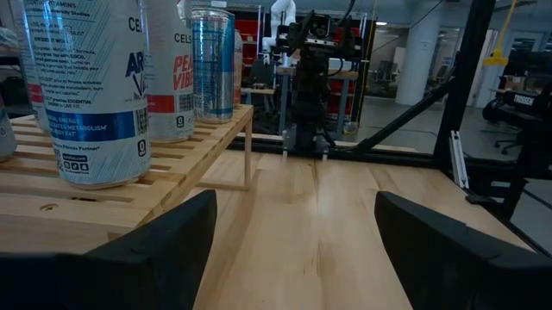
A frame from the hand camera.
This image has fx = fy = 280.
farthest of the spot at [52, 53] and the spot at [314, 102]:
The spot at [314, 102]
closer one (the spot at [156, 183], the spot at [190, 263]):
The spot at [190, 263]
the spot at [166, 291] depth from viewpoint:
0.07 meters
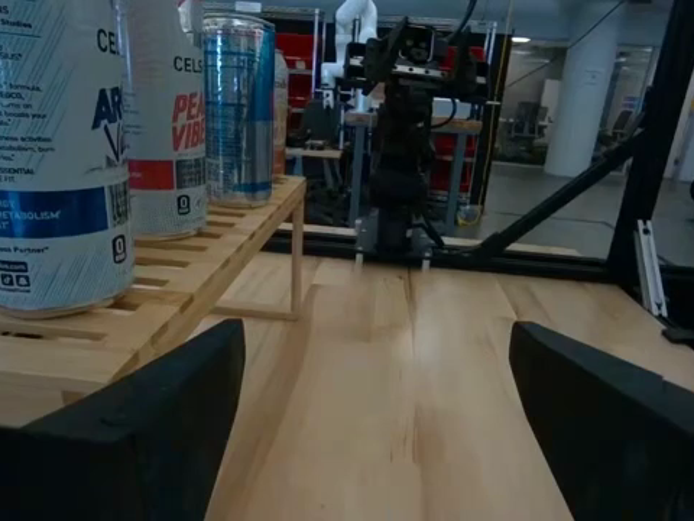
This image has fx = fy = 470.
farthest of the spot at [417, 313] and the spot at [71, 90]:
The spot at [417, 313]
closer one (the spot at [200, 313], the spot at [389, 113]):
The spot at [200, 313]
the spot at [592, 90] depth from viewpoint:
4.92 meters
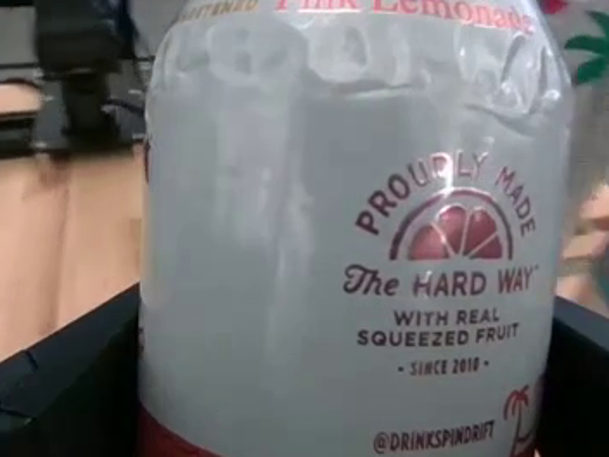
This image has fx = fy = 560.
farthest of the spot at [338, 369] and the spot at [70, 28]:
The spot at [70, 28]
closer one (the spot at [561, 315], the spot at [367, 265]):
The spot at [367, 265]
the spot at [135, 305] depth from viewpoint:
0.09 meters
